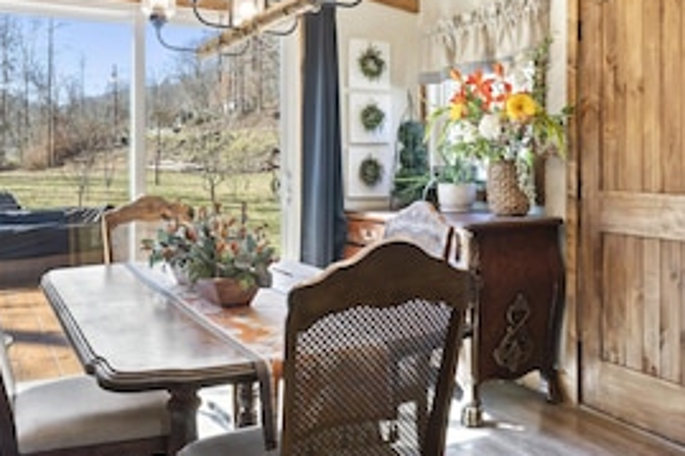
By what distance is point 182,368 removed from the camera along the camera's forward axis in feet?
5.97

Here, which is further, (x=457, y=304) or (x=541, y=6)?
(x=541, y=6)

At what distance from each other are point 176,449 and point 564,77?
8.51 feet

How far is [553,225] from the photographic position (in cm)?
374

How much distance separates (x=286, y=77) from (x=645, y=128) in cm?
211

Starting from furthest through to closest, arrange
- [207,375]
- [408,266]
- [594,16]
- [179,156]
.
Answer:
[179,156]
[594,16]
[207,375]
[408,266]

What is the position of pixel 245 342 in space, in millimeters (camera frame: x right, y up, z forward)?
(-258, -300, 2029)

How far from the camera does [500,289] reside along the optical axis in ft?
11.9

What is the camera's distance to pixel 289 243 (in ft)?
14.9

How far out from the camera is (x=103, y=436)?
7.18 feet

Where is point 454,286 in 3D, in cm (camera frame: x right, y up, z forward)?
(24, -12, 164)

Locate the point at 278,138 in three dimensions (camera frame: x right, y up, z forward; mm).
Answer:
(-387, 552, 4544)

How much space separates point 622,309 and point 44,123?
304 centimetres

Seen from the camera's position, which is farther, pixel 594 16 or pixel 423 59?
pixel 423 59

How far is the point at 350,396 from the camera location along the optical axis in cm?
159

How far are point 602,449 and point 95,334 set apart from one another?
2.22 meters

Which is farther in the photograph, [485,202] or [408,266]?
[485,202]

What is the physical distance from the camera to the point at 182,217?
10.4 ft

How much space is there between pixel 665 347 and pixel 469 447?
3.15 feet

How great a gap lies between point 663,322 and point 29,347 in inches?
127

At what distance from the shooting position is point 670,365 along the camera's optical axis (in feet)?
10.9

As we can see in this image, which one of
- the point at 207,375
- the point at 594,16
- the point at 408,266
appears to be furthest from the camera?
the point at 594,16

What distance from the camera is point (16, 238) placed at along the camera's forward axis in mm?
3952
